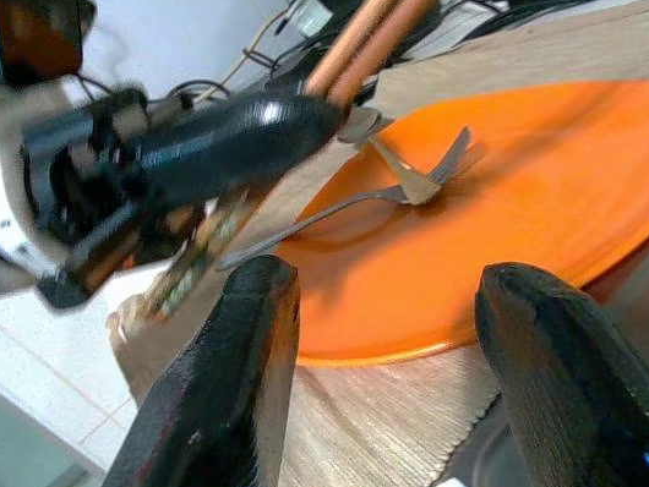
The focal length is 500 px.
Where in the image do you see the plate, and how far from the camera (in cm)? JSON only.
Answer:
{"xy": [544, 203], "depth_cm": 21.1}

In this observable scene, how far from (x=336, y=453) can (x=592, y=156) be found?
0.170 metres

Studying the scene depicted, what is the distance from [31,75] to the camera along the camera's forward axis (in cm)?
16.7

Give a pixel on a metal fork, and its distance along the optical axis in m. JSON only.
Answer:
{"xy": [448, 160], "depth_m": 0.277}

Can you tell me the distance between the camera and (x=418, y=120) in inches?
13.60

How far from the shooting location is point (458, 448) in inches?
5.83

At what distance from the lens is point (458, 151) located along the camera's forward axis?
279 millimetres

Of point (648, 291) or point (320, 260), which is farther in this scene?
point (320, 260)

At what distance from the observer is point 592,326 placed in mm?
69

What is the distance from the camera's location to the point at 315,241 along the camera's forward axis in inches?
11.81

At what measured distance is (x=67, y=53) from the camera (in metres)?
0.175

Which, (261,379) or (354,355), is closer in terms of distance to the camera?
(261,379)

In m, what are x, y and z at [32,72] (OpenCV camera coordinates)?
(-0.097, -0.057, 0.167)

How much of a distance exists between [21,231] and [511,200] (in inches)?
7.81

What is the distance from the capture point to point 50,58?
0.170 meters

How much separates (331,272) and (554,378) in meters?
0.194

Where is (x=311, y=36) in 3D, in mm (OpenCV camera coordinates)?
(-17, -276, 649)

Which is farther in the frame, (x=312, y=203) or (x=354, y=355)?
(x=312, y=203)

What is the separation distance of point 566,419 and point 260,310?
46mm
